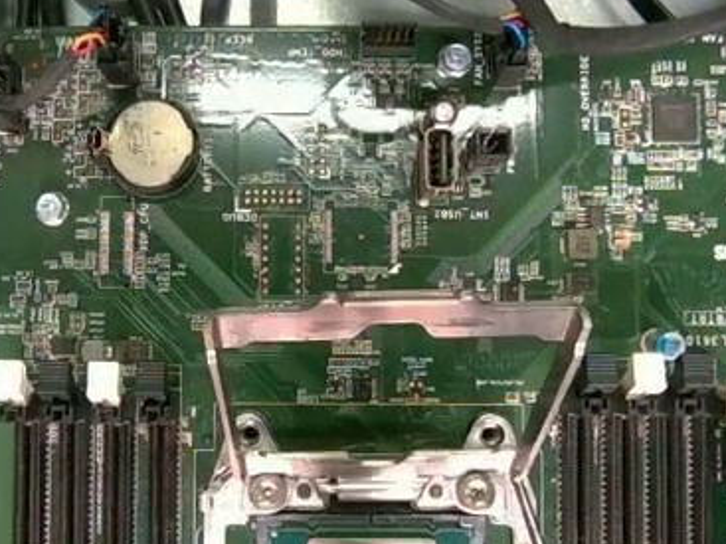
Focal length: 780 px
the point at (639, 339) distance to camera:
186 mm
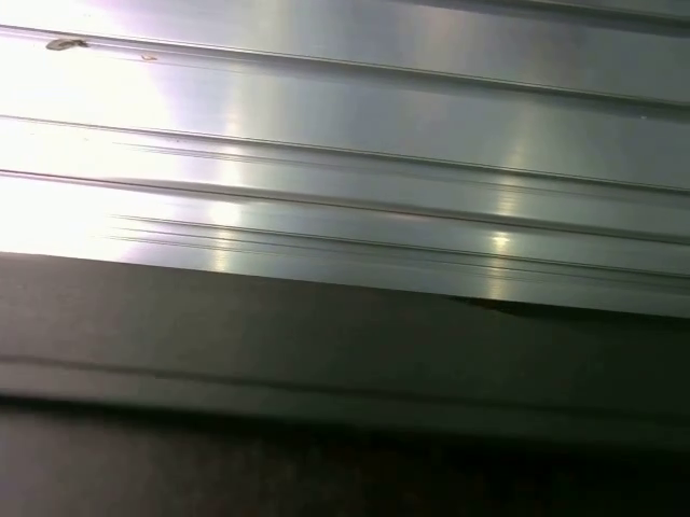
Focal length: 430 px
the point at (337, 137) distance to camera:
205 mm
